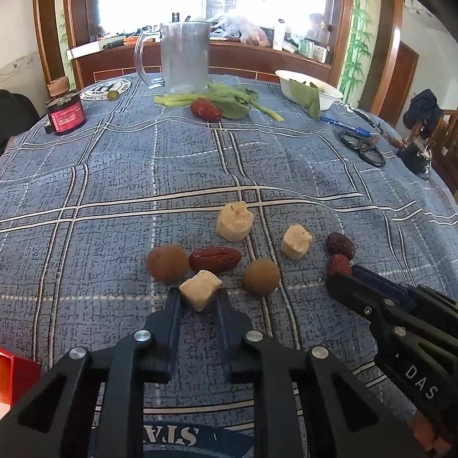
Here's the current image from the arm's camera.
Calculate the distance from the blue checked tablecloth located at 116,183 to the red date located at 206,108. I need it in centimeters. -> 16.2 cm
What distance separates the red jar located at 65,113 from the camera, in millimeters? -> 237 mm
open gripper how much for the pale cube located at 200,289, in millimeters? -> 21 mm
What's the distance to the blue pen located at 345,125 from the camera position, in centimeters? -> 29.7 cm
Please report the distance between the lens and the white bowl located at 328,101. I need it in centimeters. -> 30.4 cm
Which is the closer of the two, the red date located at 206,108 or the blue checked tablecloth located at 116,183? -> The blue checked tablecloth
